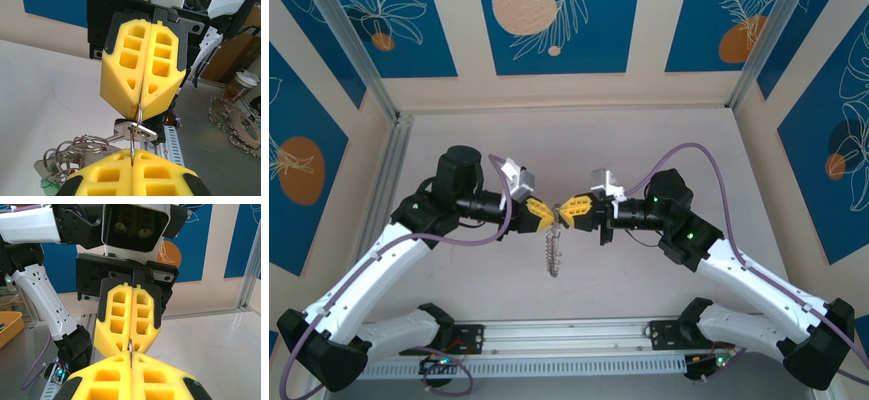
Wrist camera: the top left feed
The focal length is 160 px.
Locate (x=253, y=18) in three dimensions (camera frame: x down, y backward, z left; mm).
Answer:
(-311, -626, -483)

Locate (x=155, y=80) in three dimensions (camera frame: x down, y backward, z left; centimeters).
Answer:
(-0.9, -8.7, -1.3)

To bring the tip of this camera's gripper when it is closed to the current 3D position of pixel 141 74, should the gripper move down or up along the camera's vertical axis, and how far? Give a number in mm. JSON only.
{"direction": "up", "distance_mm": 47}

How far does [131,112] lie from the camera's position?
84 millimetres

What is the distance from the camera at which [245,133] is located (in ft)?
2.014

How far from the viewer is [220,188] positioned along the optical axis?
1.444ft

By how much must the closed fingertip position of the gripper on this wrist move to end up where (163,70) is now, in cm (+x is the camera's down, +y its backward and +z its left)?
(-5.1, -0.2, -1.8)

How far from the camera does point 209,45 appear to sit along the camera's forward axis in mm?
411

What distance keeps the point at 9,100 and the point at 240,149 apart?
2.545 feet

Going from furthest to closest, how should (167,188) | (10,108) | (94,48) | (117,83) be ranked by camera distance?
(10,108)
(94,48)
(117,83)
(167,188)

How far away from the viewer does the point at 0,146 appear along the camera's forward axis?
37.6cm

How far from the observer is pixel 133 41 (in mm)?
98

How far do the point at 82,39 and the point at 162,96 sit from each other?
697 millimetres

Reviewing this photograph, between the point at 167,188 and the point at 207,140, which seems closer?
the point at 167,188

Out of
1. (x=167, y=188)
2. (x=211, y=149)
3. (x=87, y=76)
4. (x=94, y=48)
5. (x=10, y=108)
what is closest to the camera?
(x=167, y=188)

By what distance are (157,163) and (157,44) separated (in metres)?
0.067

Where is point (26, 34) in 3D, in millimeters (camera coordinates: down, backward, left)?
(-272, -684, 450)

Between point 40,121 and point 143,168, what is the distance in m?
0.462

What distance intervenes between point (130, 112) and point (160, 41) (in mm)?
54

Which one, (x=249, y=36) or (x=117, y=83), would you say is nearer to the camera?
(x=117, y=83)

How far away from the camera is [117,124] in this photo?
0.096 m

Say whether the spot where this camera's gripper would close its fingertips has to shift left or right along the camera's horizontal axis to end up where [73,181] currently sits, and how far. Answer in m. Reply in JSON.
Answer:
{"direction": "left", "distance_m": 0.024}

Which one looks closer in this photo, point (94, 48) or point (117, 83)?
point (117, 83)

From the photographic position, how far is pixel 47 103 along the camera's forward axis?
19.59 inches

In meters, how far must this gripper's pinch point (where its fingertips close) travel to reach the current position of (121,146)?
0.376

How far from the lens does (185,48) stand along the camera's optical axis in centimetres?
10.1

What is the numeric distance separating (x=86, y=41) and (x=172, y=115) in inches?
18.99
